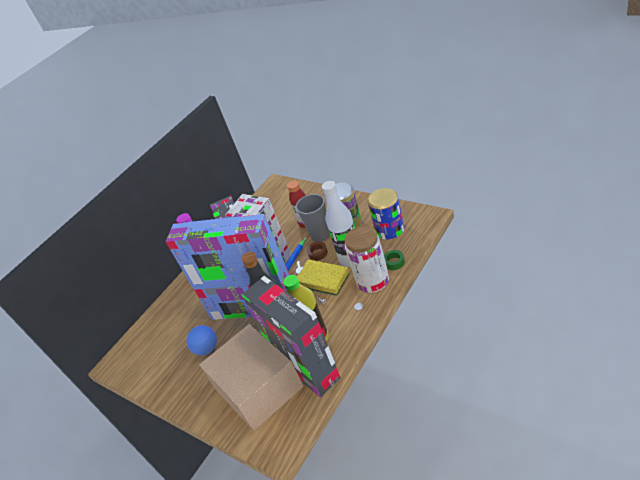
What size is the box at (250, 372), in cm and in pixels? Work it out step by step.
Physical size ~ 16.9 cm
Edge pixels: (225, 344), (280, 405)
Size in pixels = sqrt((280 - 225)**2 + (405 - 344)**2) = 82 px
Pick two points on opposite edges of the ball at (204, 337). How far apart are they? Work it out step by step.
Physical size ~ 6.4 cm
Edge pixels: (191, 351), (212, 330)
Size in pixels = sqrt((212 - 191)**2 + (351 - 330)**2) = 30 px
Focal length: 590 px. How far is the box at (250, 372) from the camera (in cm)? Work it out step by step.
Distance = focal length * physical size / size in pixels = 590 * 16.9 / 82 = 121.6 cm
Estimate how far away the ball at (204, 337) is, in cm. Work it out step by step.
Distance = focal length * physical size / size in pixels = 590 * 6.4 / 30 = 125.9 cm
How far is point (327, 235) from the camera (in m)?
1.512
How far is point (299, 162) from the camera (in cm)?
316.7
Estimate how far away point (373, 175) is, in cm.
292.6
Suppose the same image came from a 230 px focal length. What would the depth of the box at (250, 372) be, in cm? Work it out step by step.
Distance = focal length * physical size / size in pixels = 230 * 16.9 / 82 = 47.4 cm
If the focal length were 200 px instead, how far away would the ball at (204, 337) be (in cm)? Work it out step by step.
Distance = focal length * physical size / size in pixels = 200 * 6.4 / 30 = 42.7 cm
